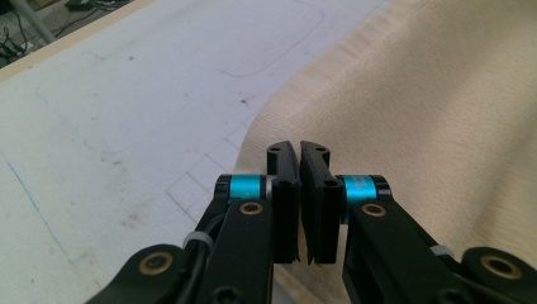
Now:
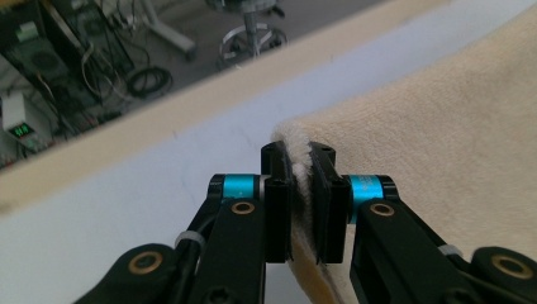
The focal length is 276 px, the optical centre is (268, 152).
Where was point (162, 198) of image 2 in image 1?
[18, 108]
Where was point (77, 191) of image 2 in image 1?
out of view
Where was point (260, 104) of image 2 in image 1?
[107, 33]
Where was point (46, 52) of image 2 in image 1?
out of view
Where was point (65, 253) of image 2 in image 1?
out of view
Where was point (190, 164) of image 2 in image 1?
[44, 82]
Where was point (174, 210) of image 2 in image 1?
[28, 112]
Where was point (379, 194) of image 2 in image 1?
on the gripper
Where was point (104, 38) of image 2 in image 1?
out of view
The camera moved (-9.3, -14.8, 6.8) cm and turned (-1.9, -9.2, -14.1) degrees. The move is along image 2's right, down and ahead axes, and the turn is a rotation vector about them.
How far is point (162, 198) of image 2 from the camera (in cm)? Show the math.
Same point in image 1: (18, 108)
Lens distortion: small
Without the rotation = (18, 108) rotated by (1.9, 9.2, 14.1) degrees = (103, 56)
Shift in y = 56 - 198 = -142 px
Pixels from centre = 56 - 152 = -96 px
Depth = (focal length * move down - pixels from centre * move ahead) / shift = (276 * (-14.8) - (-96) * 6.8) / (-142) = (-4084.8 - (-652.8)) / (-142) = -3432 / (-142) = 24.2 cm
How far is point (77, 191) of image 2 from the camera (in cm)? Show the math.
Same point in image 1: out of view, so can't triangulate
Depth: about 25.1 cm
